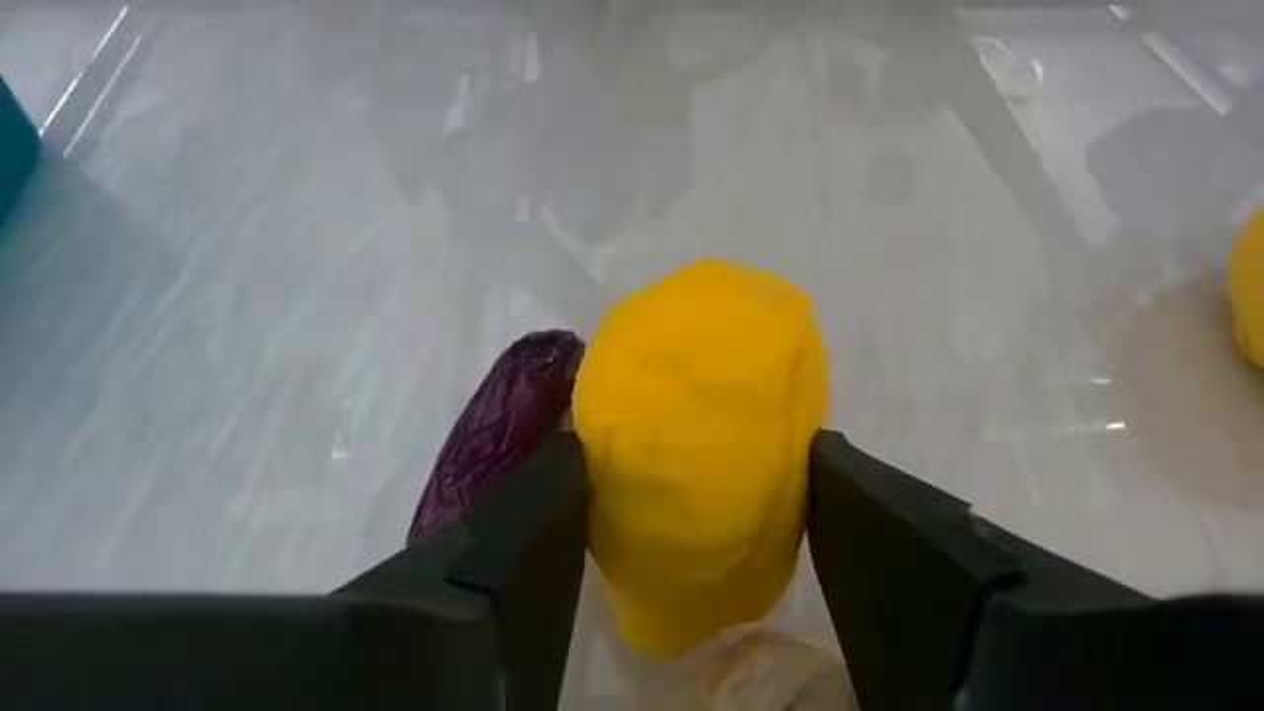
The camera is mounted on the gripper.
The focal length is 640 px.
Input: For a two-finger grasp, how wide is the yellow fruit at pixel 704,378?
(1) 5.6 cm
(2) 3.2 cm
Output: 2
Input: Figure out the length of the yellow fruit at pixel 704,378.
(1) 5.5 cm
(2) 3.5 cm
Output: 1
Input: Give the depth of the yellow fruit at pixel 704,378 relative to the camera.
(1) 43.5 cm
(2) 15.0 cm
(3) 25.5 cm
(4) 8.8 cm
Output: 4
